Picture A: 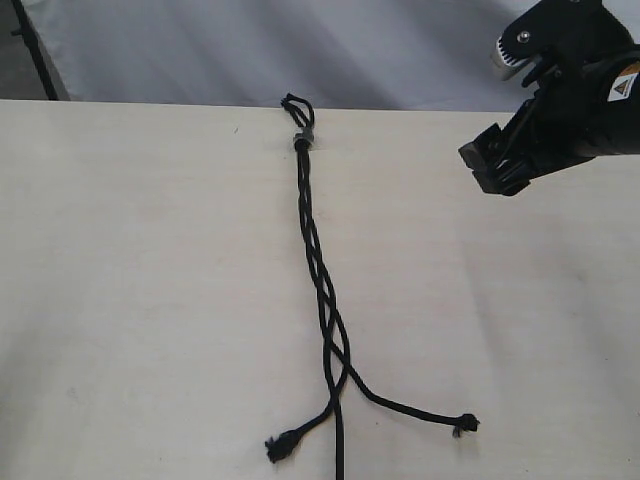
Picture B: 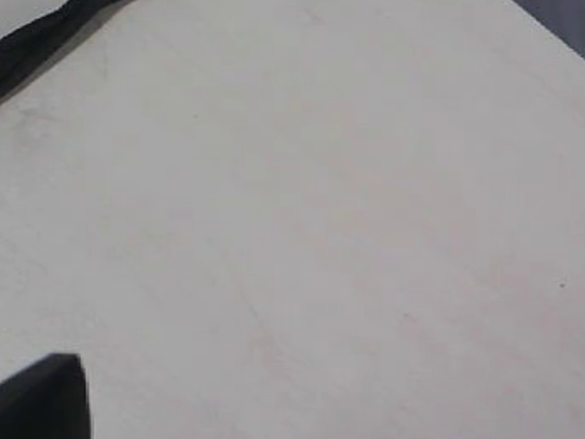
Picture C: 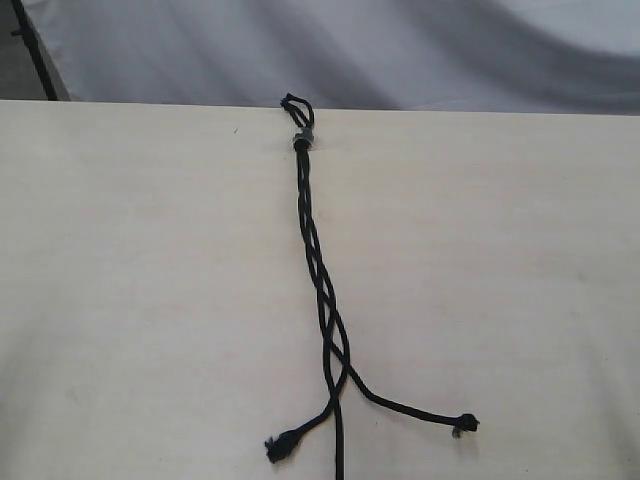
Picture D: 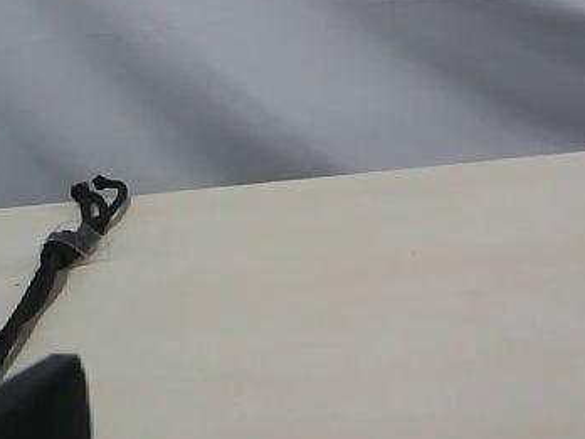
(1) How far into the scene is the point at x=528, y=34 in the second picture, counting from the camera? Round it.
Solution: ~51cm.
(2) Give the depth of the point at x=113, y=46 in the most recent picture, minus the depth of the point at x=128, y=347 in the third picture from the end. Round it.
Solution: 71cm.
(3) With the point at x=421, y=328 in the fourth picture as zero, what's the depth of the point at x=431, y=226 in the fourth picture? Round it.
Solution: ~12cm.
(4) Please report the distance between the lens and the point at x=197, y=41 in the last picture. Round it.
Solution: ~104cm.
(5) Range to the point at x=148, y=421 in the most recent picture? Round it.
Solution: ~47cm.
